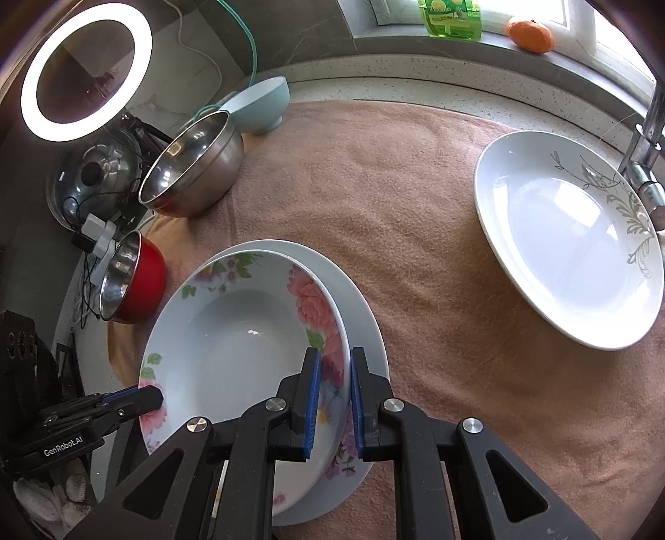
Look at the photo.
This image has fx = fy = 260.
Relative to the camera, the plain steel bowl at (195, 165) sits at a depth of 191 millimeters.
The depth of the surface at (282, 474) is 116 millimeters.
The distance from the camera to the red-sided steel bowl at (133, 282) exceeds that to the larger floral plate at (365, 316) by 61 millimeters.
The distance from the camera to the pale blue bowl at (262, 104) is 243 millimeters.
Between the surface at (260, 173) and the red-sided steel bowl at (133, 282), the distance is 178 millimeters.
